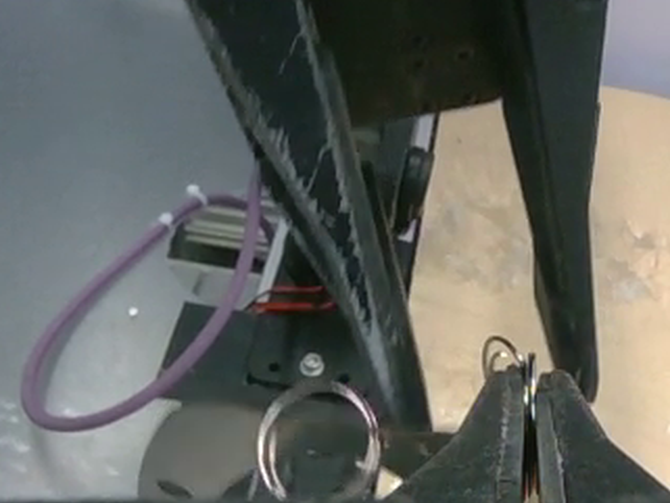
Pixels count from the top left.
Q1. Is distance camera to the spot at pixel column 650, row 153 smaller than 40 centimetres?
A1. nope

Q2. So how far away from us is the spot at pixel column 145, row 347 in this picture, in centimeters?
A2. 56.0

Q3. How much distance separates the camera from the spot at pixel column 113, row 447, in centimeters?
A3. 51.9

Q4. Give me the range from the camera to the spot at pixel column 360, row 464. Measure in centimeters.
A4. 51.3

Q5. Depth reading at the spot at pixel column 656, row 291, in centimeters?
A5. 61.6

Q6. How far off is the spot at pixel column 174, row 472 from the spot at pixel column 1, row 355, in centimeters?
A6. 12.2

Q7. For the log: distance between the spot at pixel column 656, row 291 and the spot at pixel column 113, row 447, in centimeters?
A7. 35.9

